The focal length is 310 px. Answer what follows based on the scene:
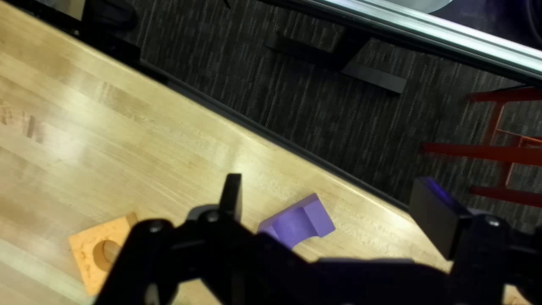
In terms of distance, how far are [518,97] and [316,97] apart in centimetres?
70.0

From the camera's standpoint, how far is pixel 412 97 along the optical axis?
131.8cm

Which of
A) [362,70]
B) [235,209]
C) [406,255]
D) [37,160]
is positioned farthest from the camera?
[362,70]

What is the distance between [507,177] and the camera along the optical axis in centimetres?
121.8

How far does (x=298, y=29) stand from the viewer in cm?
132.1

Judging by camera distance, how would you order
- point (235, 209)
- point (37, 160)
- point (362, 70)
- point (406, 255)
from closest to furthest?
1. point (235, 209)
2. point (406, 255)
3. point (37, 160)
4. point (362, 70)

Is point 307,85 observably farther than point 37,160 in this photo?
Yes

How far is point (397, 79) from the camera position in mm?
1273

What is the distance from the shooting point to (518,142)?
1.267 m

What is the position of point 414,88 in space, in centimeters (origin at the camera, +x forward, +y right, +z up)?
(131.6, 60.5, 27.1)

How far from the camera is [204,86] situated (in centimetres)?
136.9

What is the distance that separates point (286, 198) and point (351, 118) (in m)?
1.051

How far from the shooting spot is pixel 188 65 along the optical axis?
4.467ft

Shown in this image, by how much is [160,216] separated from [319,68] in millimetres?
1109

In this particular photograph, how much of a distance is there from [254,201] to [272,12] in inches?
45.52

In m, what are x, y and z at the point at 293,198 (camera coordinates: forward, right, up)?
(0.365, 0.026, -0.054)

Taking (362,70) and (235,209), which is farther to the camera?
(362,70)

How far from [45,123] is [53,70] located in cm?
6.5

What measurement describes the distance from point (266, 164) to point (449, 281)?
11.56 inches

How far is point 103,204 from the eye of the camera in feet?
1.245

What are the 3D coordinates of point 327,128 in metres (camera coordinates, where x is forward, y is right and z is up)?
(1.358, 0.243, 0.106)

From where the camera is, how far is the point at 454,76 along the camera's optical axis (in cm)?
130.4
